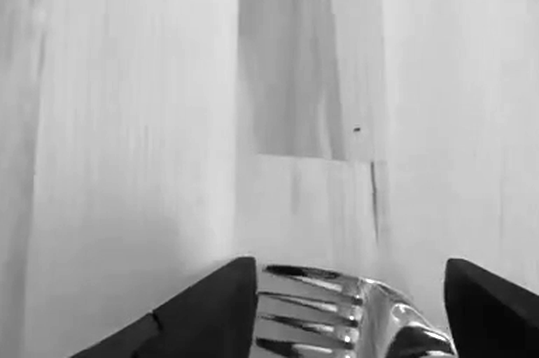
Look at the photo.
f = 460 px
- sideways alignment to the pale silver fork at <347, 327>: Left by 0.1 cm.
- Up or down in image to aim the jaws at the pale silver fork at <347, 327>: Down.
